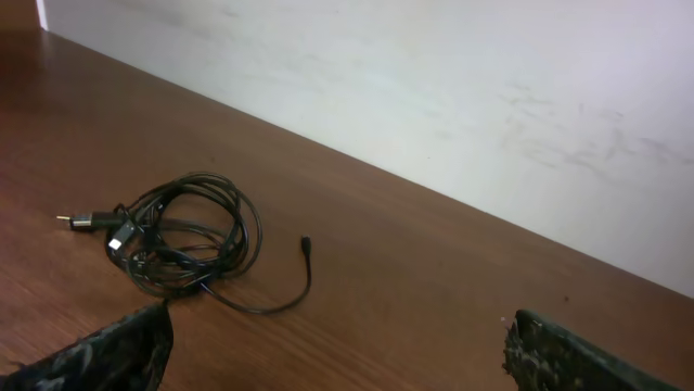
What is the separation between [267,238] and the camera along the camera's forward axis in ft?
1.293

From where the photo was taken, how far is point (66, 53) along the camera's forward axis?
74.2 centimetres

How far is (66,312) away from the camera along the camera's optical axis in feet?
0.850

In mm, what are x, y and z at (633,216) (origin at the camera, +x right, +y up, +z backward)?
(440, -33, -528)

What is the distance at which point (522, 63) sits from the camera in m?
0.509

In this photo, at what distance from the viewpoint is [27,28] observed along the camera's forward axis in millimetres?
814

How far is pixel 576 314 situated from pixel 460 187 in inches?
10.23

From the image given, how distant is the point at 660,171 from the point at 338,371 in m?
0.532

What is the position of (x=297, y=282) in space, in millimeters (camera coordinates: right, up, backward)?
(-46, -87, -348)

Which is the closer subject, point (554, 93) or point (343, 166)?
point (554, 93)

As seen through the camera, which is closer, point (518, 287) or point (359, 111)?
point (518, 287)

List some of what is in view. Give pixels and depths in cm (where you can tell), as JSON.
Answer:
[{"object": "cables", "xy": [178, 244]}, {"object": "white wall", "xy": [435, 98], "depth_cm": 57.3}]

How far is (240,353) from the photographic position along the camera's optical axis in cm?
26.8

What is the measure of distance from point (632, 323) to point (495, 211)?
237 millimetres

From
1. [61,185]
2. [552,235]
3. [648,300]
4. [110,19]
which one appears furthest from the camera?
[110,19]

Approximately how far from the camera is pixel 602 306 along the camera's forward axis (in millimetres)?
450

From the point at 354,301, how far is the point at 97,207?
28.3cm

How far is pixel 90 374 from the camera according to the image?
0.213ft
